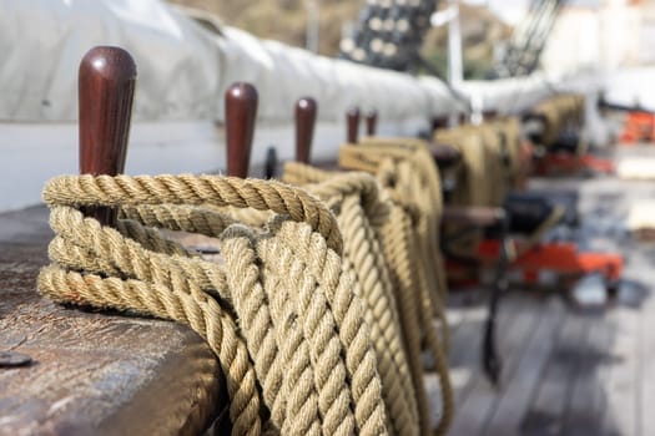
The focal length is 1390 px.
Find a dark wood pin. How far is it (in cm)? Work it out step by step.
Position in the image: (105, 116)
Endpoints: (100, 221), (109, 46)
Apparent span = sqrt((109 - 100)^2 + (221 - 46)^2) = 175 px
True span ≈ 14.5 cm
Depth = focal length * true span / apparent span = 1390 * 14.5 / 175 = 115.2 cm
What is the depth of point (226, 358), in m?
1.116
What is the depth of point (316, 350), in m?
1.130
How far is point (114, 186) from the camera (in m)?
1.129
